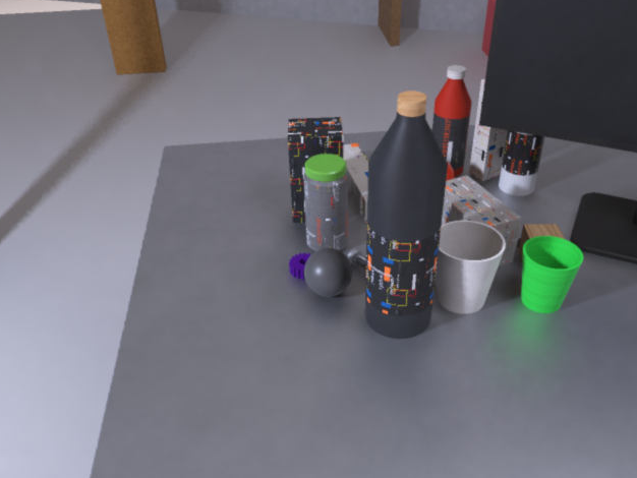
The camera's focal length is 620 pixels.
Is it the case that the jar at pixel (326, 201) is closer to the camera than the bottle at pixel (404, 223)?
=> No.
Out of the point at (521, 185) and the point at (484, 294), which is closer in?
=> The point at (484, 294).
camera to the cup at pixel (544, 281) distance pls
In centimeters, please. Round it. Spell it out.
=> Seventy-nine centimetres.
